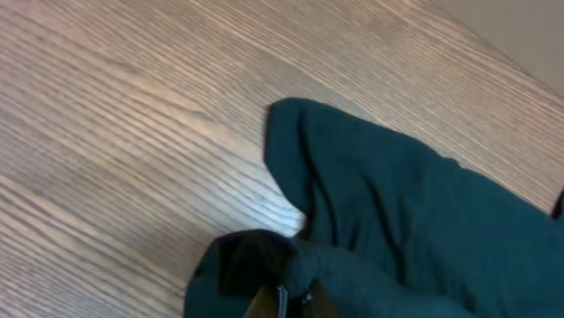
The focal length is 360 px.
What's the depth of the point at 24,314 in this frame? Tell me briefly.
9.9 inches from the camera.

Please report the distance between the lens and the point at 500,184. Tell me briefly.
About 14.4 inches.

What distance is the point at 133,99 from the camera at? Answer in a sentence.
It's 11.9 inches away.

distance from camera to the point at 260,130? Tell me briefly.
Somewhere near 12.6 inches.

Guess how far the point at 181,111 is from the lens. Answer in a sentence.
I'd say 12.2 inches.

